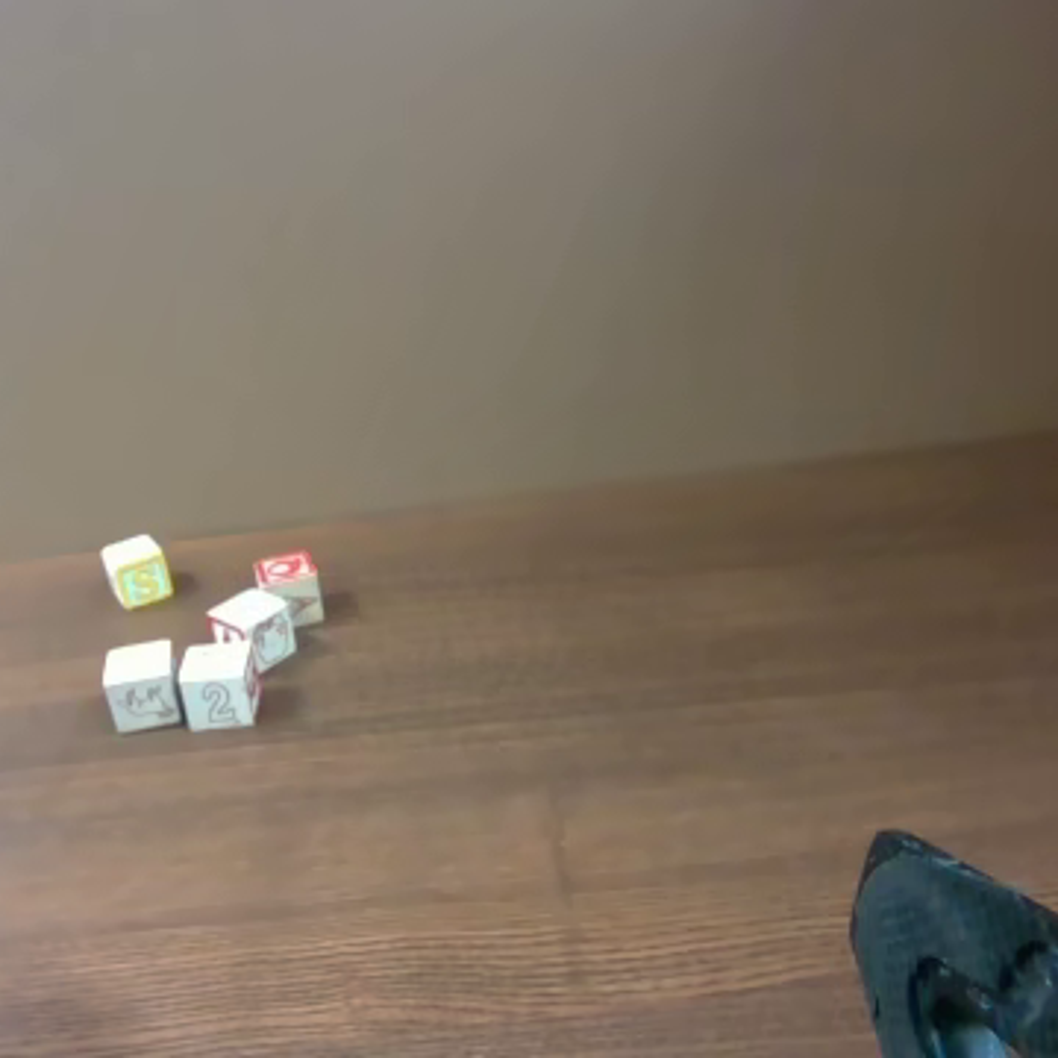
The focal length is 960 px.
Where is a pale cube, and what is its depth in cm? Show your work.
Location: (142, 665)
Edge pixels: (135, 644), (147, 728)
Apparent span = sqrt((147 - 135)**2 + (728 - 644)**2) = 85 px
Physical span ~ 4.0 cm
Distance from the camera = focal length * physical span / apparent span = 960 * 4.0 / 85 = 45.2 cm
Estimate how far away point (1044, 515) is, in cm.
54.6
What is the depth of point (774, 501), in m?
0.598
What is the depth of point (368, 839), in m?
0.368
